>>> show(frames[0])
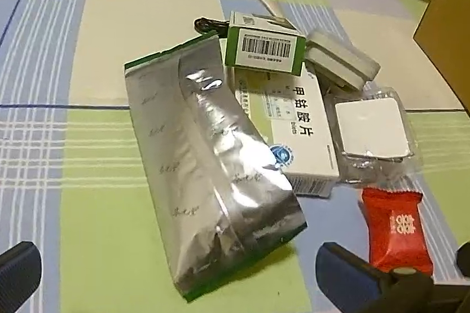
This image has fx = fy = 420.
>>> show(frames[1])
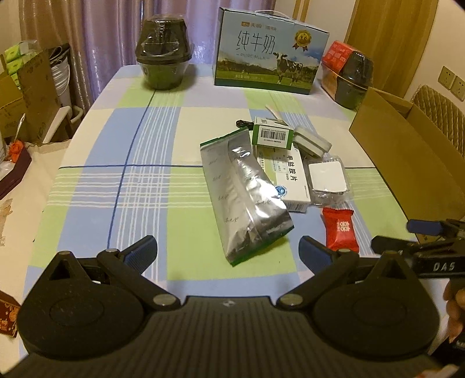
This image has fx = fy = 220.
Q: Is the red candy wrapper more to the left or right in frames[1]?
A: right
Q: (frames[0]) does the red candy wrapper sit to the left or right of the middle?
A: right
